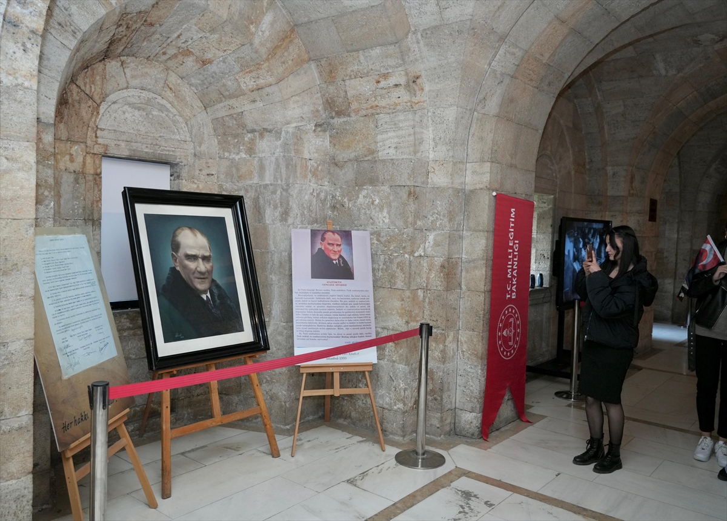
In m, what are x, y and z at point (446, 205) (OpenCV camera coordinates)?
(0.58, -0.38, 4.08)

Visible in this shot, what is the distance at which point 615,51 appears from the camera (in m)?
5.48

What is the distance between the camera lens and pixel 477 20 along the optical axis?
3.64 m

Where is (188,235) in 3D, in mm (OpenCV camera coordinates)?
(-1037, -147, 3471)

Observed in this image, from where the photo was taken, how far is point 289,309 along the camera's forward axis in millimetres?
4320

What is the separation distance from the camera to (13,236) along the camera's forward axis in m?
2.51

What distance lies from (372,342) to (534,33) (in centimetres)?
230

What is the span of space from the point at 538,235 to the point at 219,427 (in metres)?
3.93

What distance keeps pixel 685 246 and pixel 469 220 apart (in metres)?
7.38

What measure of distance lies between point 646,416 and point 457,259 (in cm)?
222

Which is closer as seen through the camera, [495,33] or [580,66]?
[495,33]

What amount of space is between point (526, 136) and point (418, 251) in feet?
4.06

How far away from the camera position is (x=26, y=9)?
2.47m

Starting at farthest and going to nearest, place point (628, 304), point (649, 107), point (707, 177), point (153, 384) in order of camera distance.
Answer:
point (707, 177)
point (649, 107)
point (628, 304)
point (153, 384)

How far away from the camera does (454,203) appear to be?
4086mm

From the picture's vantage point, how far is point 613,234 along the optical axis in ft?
11.7

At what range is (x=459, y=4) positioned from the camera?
11.7ft

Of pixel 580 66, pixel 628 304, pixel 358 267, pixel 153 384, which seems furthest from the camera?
pixel 580 66

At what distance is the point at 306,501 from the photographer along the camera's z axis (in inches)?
124

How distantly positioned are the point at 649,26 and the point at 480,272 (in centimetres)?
275

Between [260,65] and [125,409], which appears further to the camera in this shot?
[260,65]

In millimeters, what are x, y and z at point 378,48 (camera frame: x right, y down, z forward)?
(99, -1421, 3920)
